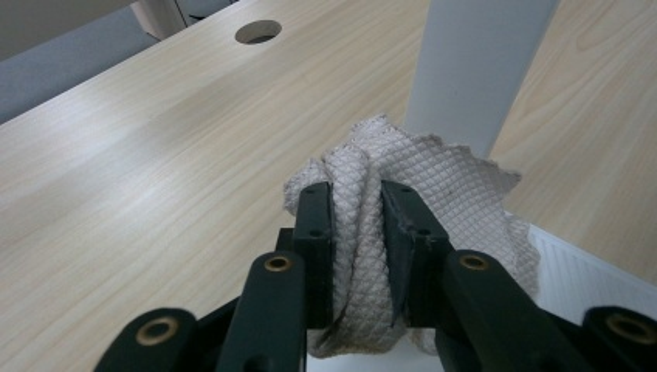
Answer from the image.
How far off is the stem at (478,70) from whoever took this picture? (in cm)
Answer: ~11.6 centimetres.
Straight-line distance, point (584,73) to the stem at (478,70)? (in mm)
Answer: ~201 millimetres.
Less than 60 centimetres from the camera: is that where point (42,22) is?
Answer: No.
